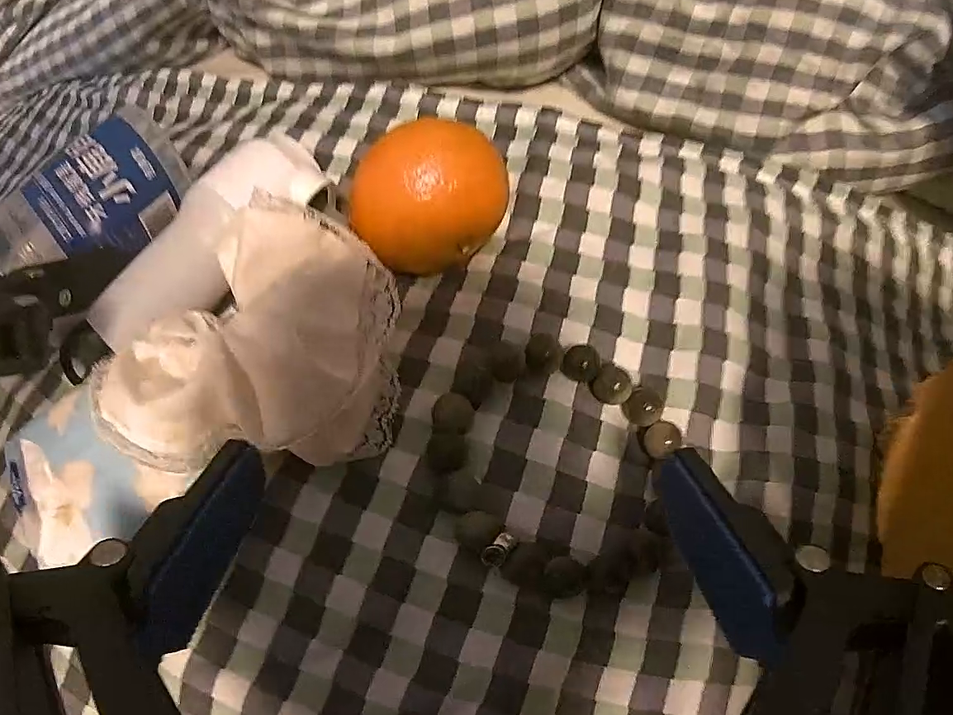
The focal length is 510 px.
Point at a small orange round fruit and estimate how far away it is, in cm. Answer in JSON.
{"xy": [428, 196], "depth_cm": 15.3}
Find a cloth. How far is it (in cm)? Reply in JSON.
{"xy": [359, 673], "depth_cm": 10.3}
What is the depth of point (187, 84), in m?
0.251
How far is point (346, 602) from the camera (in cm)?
11.5
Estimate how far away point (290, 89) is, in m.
0.246
